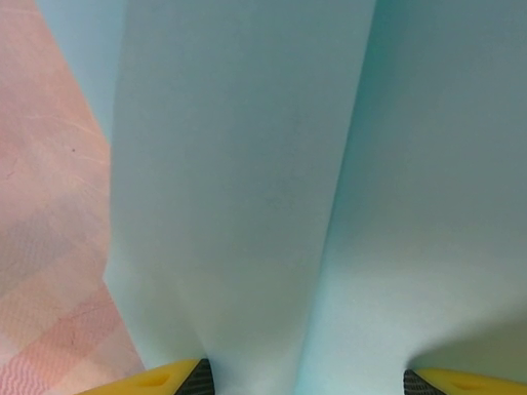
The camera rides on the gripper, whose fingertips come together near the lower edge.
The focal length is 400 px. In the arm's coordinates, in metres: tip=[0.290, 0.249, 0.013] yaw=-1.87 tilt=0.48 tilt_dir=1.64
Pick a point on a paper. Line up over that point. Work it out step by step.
Paper: pixel (476, 243)
Where the gripper would land: (326, 358)
Gap right in the image ≈ 0.024 m
Gap up in the image ≈ 0.043 m
Image right, in the arm's axes = (cos(yaw), sin(yaw)) = (cos(-1.87), sin(-1.87)) = (-0.295, -0.956)
Image up, in the arm's axes = (-sin(yaw), cos(yaw)) = (0.956, -0.295)
Move = gap right × image right + gap up × image up = 0.024 × (-0.295, -0.956) + 0.043 × (0.956, -0.295) = (0.034, -0.036) m
New position = tip + move = (0.290, 0.249) + (0.034, -0.036) = (0.324, 0.213) m
Length of the move = √(0.034² + (-0.036)²) = 0.050 m
Lined up before moving (within 0.02 m)? 0.050 ≥ 0.02, so no
